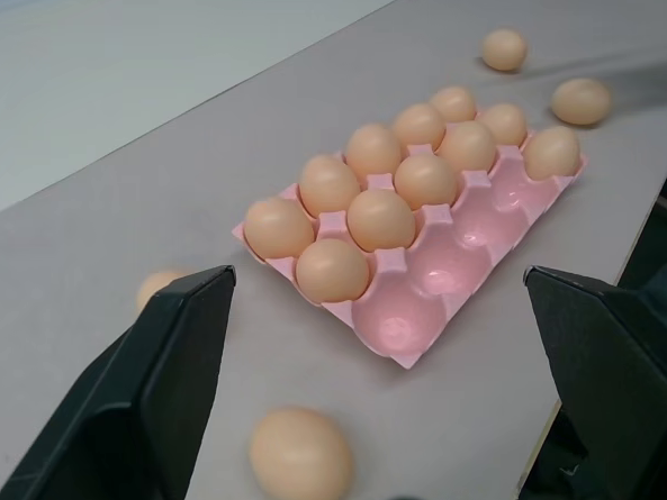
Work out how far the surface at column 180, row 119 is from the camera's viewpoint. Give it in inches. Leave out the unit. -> 15.6
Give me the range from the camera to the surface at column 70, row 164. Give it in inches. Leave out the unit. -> 13.9
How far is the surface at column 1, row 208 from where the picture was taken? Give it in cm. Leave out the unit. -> 32.2
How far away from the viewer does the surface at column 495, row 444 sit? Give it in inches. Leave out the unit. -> 8.3
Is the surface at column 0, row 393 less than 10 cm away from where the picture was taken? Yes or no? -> No.
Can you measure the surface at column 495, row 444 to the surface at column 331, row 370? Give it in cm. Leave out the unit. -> 8.9
